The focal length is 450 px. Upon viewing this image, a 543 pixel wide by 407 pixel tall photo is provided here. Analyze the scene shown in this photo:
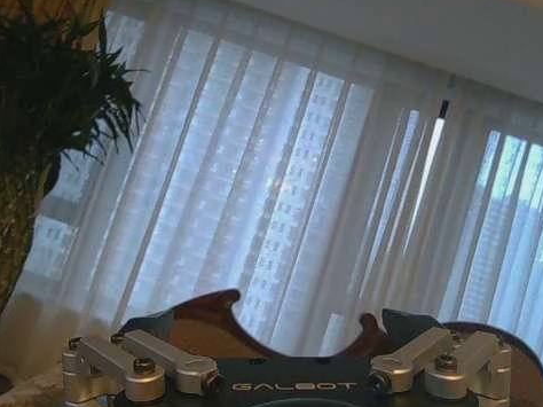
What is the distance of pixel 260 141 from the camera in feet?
8.122

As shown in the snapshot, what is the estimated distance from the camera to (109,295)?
2330mm

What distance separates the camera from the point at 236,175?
2446 millimetres

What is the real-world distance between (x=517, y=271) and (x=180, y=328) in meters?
1.872

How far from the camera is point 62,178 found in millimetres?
2386

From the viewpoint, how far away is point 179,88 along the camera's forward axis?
2.490 m

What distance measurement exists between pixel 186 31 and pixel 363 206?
1.390m

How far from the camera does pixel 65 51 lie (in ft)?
5.285

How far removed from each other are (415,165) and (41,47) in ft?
6.243

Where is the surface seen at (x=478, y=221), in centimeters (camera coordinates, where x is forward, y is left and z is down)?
(252.4, -114.3, 10.2)

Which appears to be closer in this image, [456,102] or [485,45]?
[485,45]

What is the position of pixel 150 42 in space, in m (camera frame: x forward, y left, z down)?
(2.513, 0.677, -0.897)

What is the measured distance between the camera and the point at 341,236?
244.4 cm

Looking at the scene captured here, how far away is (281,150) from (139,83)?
2.835 feet

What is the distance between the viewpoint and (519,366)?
169.0 cm

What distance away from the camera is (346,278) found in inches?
95.20

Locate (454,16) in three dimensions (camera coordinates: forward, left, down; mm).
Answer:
(1890, -752, -770)

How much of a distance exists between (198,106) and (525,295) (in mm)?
2063

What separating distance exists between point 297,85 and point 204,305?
4.463ft
